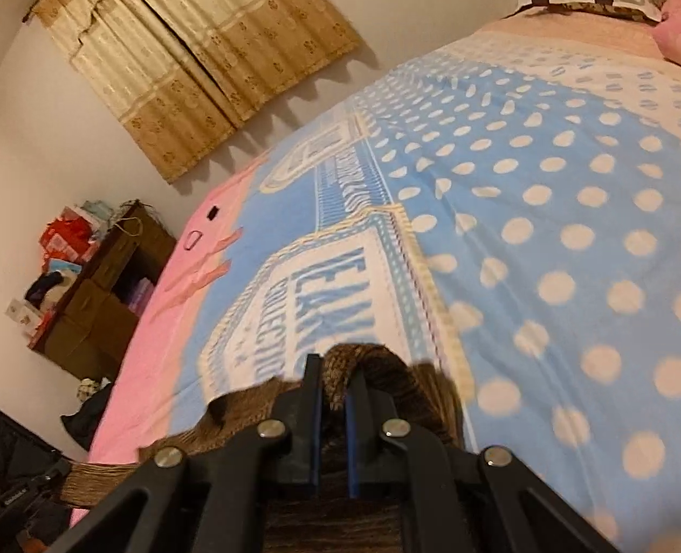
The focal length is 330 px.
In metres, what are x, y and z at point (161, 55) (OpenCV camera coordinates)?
(-0.985, -1.251, 1.341)

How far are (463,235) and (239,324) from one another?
29.9cm

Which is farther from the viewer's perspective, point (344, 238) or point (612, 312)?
point (344, 238)

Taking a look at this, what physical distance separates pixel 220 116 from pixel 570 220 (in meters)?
1.861

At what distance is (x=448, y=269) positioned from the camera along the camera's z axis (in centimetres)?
28.1

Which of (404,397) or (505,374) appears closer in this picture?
(404,397)

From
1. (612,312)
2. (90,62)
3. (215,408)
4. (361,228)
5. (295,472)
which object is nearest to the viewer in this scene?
(295,472)

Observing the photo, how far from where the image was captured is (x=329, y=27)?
1.378 meters

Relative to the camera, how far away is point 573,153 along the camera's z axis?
269 millimetres

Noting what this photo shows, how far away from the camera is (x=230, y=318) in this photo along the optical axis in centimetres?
44.6

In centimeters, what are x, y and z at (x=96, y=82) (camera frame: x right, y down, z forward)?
(-147.9, -120.8, 135.0)

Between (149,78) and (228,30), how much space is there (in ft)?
1.759

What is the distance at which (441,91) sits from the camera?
57.9cm

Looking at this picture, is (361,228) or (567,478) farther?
(361,228)

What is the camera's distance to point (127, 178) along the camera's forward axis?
1.840 meters

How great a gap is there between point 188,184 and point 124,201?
539 mm

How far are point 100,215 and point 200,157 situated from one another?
2.904 feet

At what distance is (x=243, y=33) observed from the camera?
1.351 meters

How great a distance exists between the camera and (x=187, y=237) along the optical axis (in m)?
0.938

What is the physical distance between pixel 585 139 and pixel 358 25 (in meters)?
1.664

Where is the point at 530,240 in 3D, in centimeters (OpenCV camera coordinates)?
(16.0, -3.1, 24.5)

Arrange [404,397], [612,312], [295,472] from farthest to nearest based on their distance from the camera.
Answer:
[612,312] → [404,397] → [295,472]

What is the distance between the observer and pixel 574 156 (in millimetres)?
265
